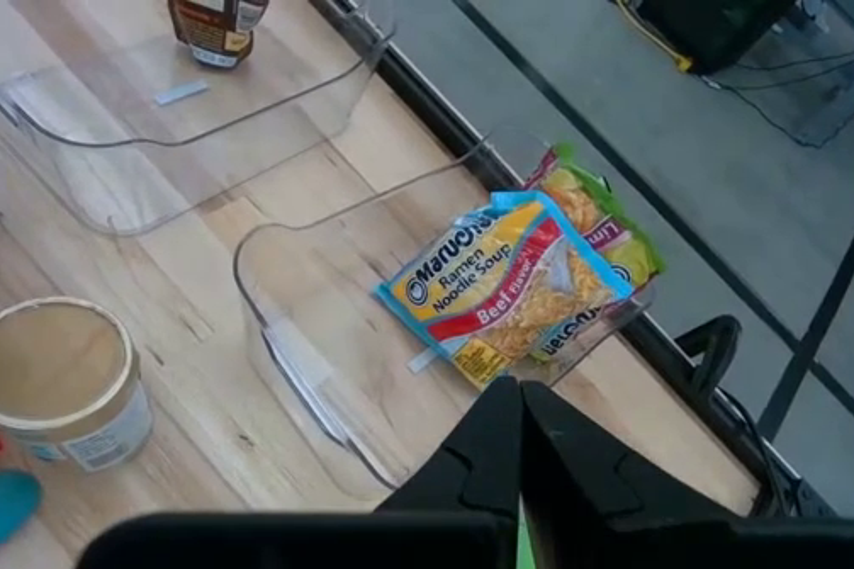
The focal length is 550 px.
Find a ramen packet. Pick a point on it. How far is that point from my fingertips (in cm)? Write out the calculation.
Where the fingertips would meet: at (521, 402), depth: about 10.9 cm
Ramen packet: at (508, 274), depth: about 36.8 cm
Forward = object depth - fingertip depth = 36.8 - 10.9 = 25.9 cm
Right of the fingertips: about 1.6 cm
Down from the fingertips: about -4.1 cm
Distance = sqrt(forward^2 + right^2 + down^2) = sqrt(25.9^2 + 1.6^2 + (-4.1)^2) = 26.3 cm
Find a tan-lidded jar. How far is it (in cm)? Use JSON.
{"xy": [51, 388], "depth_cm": 22.2}
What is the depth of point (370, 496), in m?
0.360
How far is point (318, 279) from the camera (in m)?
0.411
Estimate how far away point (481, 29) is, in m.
2.159
